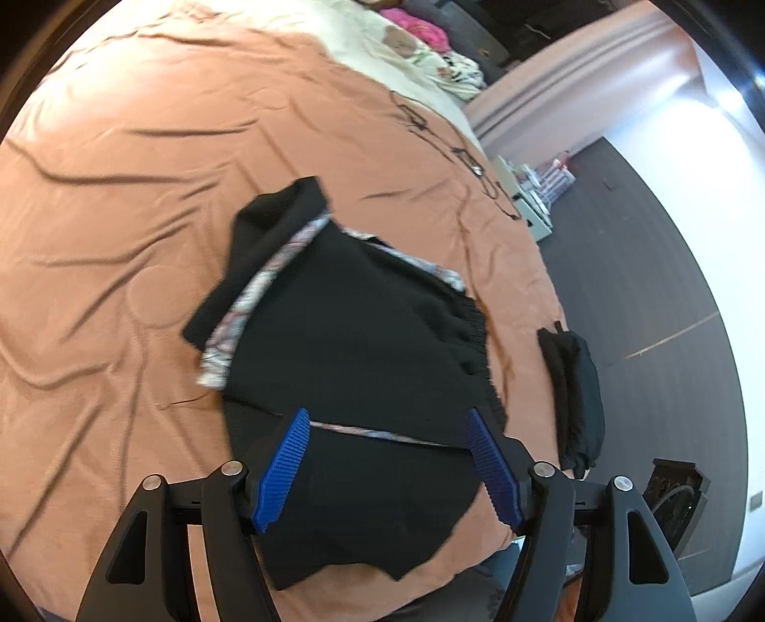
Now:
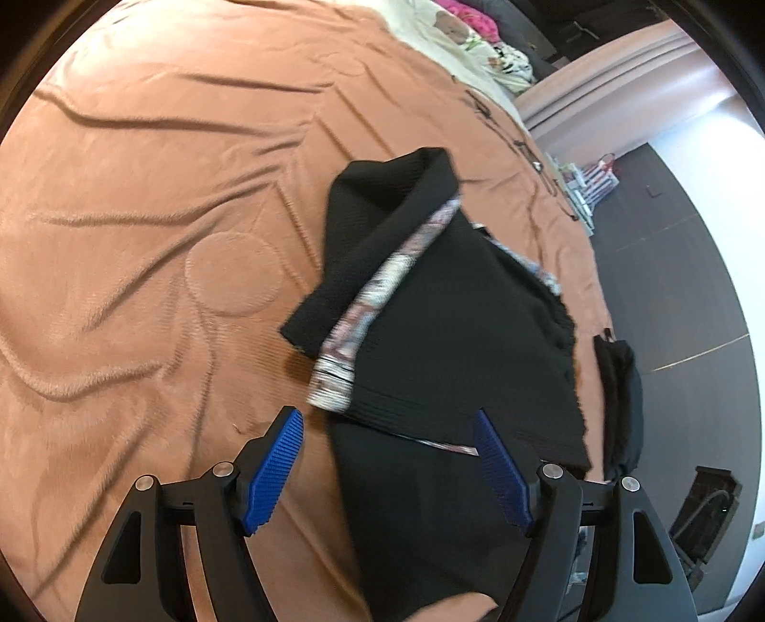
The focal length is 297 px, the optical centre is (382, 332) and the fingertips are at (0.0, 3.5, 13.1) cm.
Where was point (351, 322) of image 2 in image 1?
[227, 324]
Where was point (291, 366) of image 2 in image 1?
[196, 360]
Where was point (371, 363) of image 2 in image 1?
[249, 355]
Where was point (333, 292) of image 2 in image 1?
[216, 304]
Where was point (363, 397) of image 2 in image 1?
[242, 381]
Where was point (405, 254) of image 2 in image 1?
[267, 270]
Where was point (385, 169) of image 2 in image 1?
[273, 200]
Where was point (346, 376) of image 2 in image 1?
[225, 363]
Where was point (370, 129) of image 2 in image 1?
[284, 160]
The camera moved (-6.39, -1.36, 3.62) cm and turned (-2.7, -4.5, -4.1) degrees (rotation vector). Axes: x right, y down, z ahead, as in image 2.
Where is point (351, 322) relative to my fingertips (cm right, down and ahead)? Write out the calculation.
Match in image 1: (227, 324)
Lens distortion: too large to triangulate
Depth by eye ≈ 12.7 cm
Right of the camera = (x − centre x) × depth ÷ focal length = (351 − 382) × 12.7 ÷ 297 = -1.3 cm
Down from the camera = (y − centre y) × depth ÷ focal length = (322 − 332) × 12.7 ÷ 297 = -0.4 cm
Offset = (right, down, depth) − fingertips = (-1.3, -0.4, 12.7) − (0.0, 3.5, 13.1) = (-1.3, -3.9, -0.4) cm
Would closing now pinch that exact spot? no
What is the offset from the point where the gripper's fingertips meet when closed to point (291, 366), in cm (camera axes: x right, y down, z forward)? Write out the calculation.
Match in image 1: (196, 360)
Lens distortion: too large to triangulate
Depth by eye ≈ 14.4 cm
Right of the camera ≈ -4.6 cm
Down from the camera ≈ 1.7 cm
Offset = (right, down, depth) − fingertips = (-4.6, 1.7, 14.4) − (0.0, 3.5, 13.1) = (-4.6, -1.8, 1.3) cm
Would closing now pinch that exact spot? no
